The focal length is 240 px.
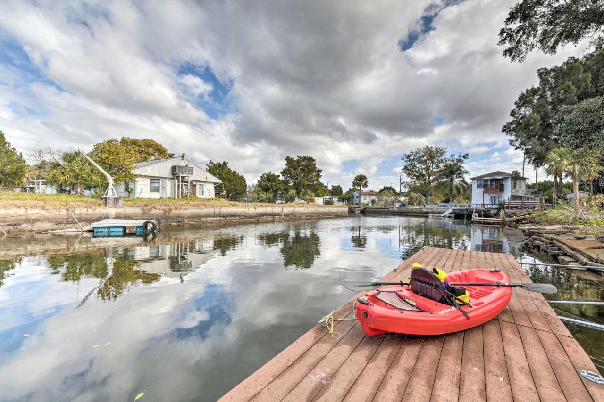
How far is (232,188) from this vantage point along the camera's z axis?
4712 centimetres

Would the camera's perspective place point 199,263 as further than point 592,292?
Yes

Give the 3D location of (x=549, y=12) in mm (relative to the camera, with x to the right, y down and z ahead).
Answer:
(12014, -9162, 11891)

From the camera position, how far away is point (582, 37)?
38.0ft

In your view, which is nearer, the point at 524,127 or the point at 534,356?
the point at 534,356

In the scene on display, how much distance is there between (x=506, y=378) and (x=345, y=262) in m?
8.01

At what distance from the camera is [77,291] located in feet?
22.2

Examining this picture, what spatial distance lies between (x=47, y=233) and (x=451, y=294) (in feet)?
77.1

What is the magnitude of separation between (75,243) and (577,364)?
19137mm

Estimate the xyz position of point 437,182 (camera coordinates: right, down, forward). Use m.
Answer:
(29.87, -4.07, 54.12)

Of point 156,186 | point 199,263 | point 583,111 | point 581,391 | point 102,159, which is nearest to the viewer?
point 581,391

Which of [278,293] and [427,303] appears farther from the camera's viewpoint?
[278,293]

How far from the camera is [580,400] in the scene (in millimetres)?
2285

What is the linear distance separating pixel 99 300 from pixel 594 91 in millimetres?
41610

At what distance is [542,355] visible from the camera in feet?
10.0

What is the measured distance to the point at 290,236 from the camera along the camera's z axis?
1859 centimetres

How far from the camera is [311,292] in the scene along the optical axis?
22.7 feet

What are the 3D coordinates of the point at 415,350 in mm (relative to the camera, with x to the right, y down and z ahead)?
(1453, 1907, 3123)

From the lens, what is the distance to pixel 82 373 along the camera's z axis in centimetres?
371

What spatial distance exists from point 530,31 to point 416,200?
52675 millimetres

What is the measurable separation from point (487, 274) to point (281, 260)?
762 centimetres

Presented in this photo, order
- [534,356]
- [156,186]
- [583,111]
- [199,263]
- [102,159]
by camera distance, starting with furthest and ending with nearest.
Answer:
[156,186] → [102,159] → [583,111] → [199,263] → [534,356]

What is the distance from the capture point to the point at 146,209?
23.0 m
